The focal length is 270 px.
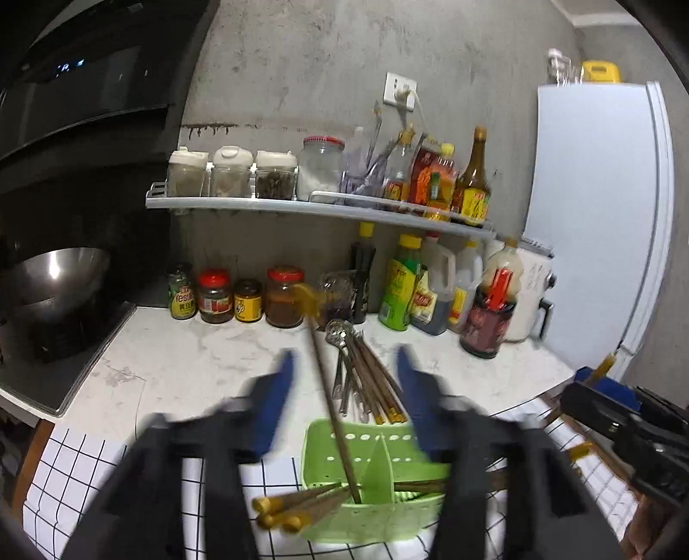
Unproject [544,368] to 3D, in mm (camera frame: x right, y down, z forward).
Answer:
(548, 213, 551)

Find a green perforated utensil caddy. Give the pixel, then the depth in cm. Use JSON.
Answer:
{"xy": [400, 513], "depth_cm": 15.3}

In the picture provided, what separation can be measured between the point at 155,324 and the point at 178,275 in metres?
0.133

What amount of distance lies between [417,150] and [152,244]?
0.670 meters

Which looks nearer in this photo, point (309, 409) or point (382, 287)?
point (309, 409)

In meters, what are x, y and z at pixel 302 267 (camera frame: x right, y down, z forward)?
(-0.101, -0.054, 0.637)

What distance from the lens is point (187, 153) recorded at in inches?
15.19

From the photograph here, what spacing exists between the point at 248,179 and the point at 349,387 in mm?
433

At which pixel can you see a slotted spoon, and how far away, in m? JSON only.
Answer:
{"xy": [337, 331], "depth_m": 0.578}

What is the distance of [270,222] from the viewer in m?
0.579

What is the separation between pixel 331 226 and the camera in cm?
61.6

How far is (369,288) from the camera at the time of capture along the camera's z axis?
0.690 meters

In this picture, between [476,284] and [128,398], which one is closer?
[128,398]

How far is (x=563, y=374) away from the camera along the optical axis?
521mm

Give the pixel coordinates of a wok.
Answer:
[56,275]

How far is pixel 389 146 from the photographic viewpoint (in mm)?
506

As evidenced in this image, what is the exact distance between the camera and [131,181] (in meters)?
0.420

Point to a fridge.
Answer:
[603,194]

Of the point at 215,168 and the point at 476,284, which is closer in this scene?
the point at 215,168

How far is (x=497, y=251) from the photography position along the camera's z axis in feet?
1.792

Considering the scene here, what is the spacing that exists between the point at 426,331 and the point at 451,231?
0.893 ft

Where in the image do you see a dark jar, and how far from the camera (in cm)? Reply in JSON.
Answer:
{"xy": [487, 323], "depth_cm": 55.1}
